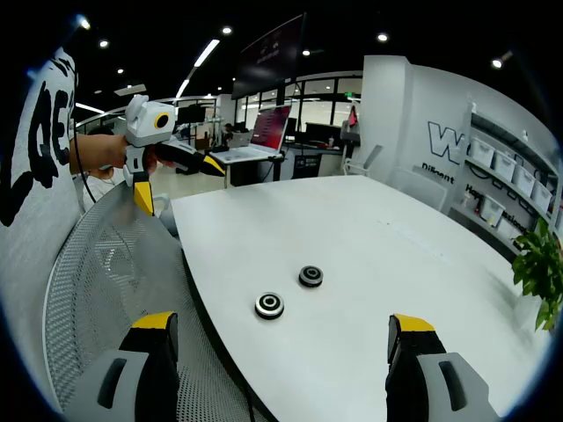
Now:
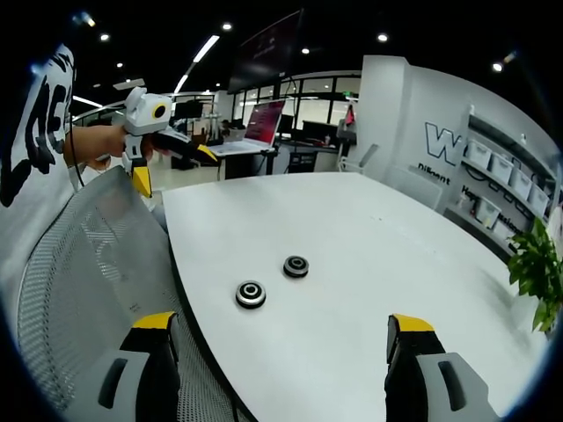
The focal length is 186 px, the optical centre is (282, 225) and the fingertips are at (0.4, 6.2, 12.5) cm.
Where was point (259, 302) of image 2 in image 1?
[278, 313]
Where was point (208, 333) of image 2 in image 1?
[228, 343]
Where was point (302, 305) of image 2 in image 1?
[318, 314]
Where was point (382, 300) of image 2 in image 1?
[391, 304]
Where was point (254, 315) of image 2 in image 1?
[274, 325]
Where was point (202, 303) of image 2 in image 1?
[222, 315]
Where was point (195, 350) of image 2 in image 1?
[213, 357]
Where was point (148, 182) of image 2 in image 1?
[149, 198]
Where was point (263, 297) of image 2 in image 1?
[282, 308]
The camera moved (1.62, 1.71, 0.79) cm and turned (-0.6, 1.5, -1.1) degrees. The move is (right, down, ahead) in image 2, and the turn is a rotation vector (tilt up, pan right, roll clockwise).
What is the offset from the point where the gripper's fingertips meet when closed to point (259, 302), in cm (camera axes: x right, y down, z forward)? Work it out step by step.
Same point in image 1: (278, 313)
Lens distortion: too large to triangulate
Depth ≈ 23.9 cm
Right of the camera ≈ -3.2 cm
Down from the camera ≈ 10.6 cm
From the fingertips = (right, down, depth) - fingertips = (-3.2, 10.6, 23.9) - (0.4, 6.2, 12.5) = (-3.6, 4.4, 11.4) cm
Would closing now pinch that exact spot? no
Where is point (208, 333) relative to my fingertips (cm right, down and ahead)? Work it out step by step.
Same point in image 1: (228, 343)
Lens distortion: too large to triangulate
Depth ≈ 19.6 cm
Right of the camera ≈ -9.6 cm
Down from the camera ≈ 13.9 cm
From the fingertips = (right, down, depth) - fingertips = (-9.6, 13.9, 19.6) - (0.4, 6.2, 12.5) = (-10.0, 7.7, 7.1) cm
Would closing now pinch that exact spot? no
